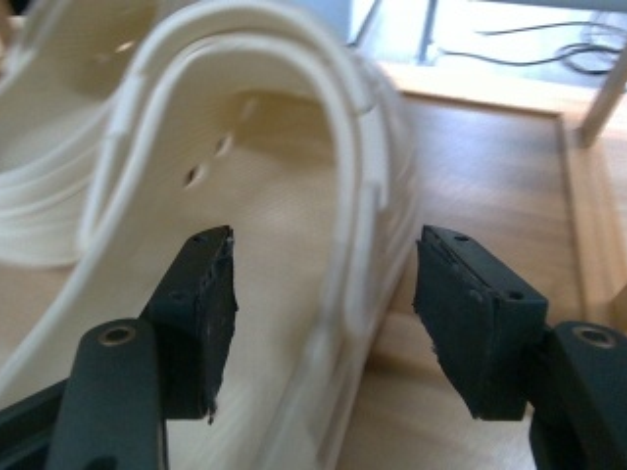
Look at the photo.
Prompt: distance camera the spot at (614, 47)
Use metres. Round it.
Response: 1.71 metres

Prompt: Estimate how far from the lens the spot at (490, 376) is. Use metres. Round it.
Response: 0.07 metres

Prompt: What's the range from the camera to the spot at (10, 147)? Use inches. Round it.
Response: 8 inches

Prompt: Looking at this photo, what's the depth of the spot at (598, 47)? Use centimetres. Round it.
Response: 171 centimetres

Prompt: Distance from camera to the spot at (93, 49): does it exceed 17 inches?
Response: no

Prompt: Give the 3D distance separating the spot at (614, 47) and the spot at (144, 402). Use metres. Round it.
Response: 2.17 metres

